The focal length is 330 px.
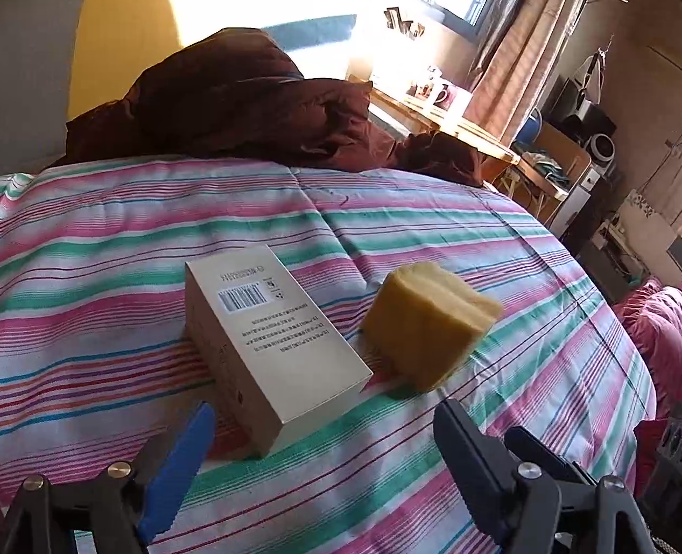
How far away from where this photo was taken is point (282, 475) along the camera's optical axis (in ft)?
0.458

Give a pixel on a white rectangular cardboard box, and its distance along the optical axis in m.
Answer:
[271, 343], 0.139 m

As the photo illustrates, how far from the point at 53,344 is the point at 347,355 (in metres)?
0.167

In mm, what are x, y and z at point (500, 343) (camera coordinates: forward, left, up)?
(281, -150, -59)

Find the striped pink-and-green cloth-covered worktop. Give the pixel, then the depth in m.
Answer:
(384,526), 0.132 m

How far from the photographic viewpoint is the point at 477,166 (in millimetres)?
566

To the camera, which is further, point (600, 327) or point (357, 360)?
point (600, 327)

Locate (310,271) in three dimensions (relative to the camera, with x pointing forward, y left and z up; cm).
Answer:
(25.8, 2.4, 0.5)

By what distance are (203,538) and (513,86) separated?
1790mm

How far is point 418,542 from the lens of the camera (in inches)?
5.09

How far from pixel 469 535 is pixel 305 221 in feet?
0.917

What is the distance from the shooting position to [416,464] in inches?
6.61

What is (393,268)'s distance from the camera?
0.303 m

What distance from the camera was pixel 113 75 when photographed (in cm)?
54.3

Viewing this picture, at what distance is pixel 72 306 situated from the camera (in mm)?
155

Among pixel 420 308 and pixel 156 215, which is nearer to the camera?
pixel 420 308

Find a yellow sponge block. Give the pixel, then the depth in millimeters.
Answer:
[430,324], 191 millimeters

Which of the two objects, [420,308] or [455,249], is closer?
[420,308]

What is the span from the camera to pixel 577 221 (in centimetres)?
207.8

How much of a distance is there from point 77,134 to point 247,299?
474 mm
